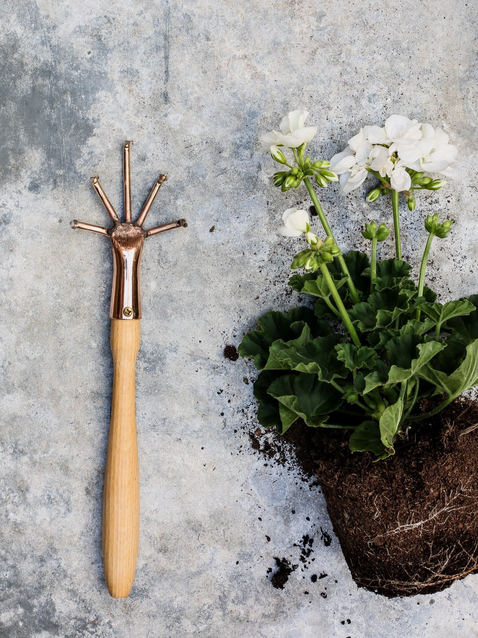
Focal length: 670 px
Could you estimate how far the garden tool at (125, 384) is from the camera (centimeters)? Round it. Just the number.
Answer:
49
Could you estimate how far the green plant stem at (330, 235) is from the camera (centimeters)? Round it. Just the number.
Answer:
43
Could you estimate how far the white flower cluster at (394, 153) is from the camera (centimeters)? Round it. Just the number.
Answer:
46
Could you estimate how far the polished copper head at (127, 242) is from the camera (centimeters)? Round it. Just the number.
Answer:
48
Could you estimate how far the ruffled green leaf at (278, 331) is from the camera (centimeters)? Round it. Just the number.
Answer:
49
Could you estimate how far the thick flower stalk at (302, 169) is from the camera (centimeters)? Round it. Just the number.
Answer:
44
